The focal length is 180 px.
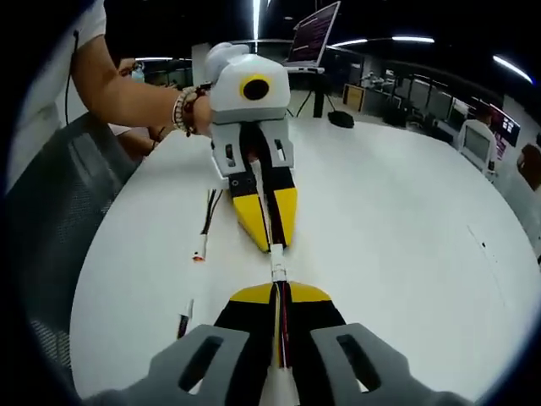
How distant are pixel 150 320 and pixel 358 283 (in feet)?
0.59

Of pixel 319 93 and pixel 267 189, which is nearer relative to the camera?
pixel 267 189

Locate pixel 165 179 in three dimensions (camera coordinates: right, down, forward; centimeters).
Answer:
(-17.5, -4.1, 24.1)

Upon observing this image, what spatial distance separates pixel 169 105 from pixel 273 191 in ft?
0.68

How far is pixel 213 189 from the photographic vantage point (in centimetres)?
21.9

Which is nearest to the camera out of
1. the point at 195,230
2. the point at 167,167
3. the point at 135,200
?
the point at 195,230

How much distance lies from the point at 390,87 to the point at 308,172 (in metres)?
5.18

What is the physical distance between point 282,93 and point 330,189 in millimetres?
132

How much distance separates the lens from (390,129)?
1.600 feet

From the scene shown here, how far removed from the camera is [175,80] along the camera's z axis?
3.93 metres

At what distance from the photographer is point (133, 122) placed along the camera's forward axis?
0.653 ft

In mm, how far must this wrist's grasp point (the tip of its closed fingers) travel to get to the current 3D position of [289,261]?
21

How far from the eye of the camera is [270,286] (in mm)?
106

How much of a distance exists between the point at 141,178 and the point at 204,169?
126 mm

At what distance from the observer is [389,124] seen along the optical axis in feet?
11.22

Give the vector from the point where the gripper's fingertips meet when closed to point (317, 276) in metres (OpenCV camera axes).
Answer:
(0.023, 0.003, 0.010)

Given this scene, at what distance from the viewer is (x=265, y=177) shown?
0.17 meters

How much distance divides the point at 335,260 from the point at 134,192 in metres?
0.30

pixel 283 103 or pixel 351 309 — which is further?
pixel 283 103

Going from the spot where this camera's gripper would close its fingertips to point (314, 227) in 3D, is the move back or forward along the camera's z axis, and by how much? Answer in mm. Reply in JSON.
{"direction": "forward", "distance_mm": 49}

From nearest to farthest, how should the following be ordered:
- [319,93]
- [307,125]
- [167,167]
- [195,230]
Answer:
[195,230], [167,167], [307,125], [319,93]

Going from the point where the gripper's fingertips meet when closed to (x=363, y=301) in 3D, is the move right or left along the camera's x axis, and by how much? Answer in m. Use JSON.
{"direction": "right", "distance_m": 0.060}

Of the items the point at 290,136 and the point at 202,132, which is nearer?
the point at 202,132

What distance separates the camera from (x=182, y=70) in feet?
12.91

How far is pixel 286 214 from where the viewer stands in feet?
0.48

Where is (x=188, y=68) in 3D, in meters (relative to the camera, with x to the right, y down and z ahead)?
(-2.918, -4.533, 4.059)

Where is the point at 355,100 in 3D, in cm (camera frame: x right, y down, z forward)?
(204.9, -273.9, 371.4)
